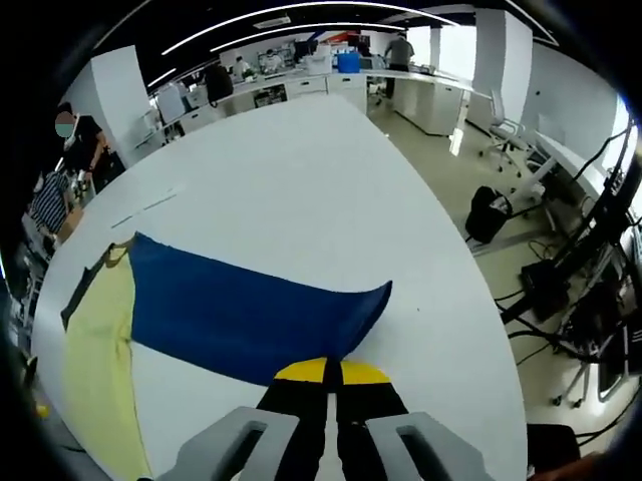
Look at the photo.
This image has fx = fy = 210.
What is the Euclidean distance between the surface at 455,323 and the blue sleeve located at 241,312?
1) 0.19 meters
2) 0.09 meters
3) 0.39 meters
1) 0.19 meters
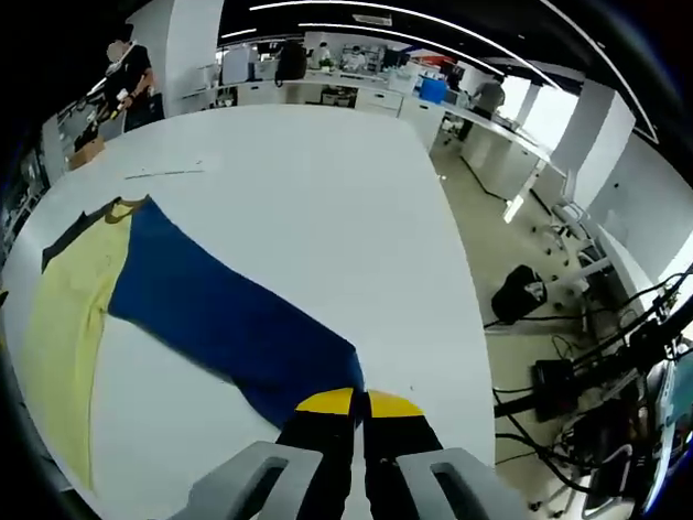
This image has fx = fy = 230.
What is the Euclidean distance between the table located at 325,193 and the surface at 515,229?
1) 4.26 meters
2) 2.41 meters
3) 13.33 meters
4) 7.53 meters
2) 2.41 meters
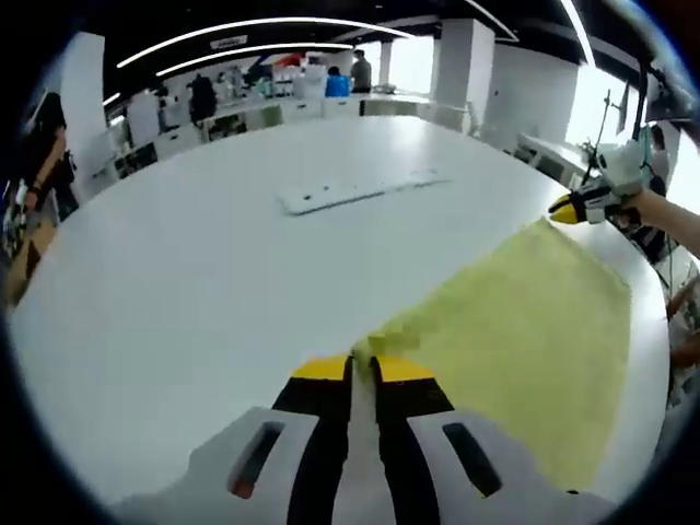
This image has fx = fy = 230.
What is the Euclidean distance between the long white strip located at 361,188 and the yellow towel-like cloth located at 525,328?
1) 0.39 meters
2) 0.26 meters
3) 0.60 meters
2) 0.26 meters
